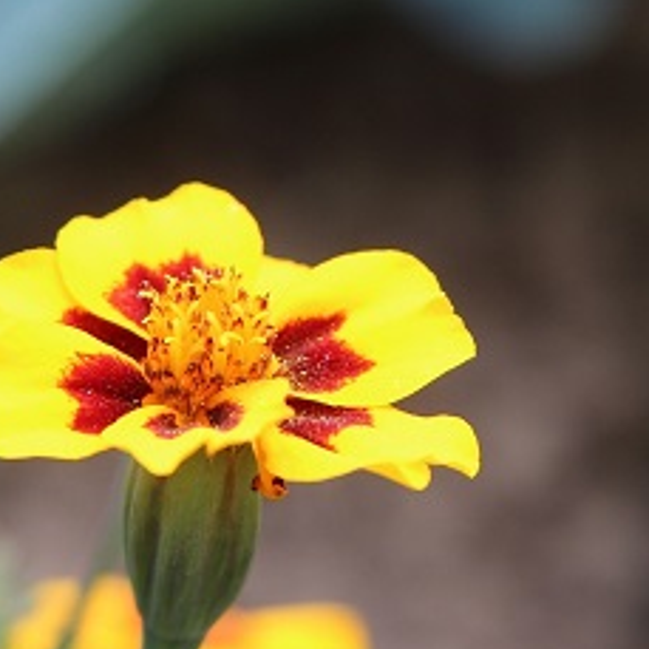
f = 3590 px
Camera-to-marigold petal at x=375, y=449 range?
0.249 m
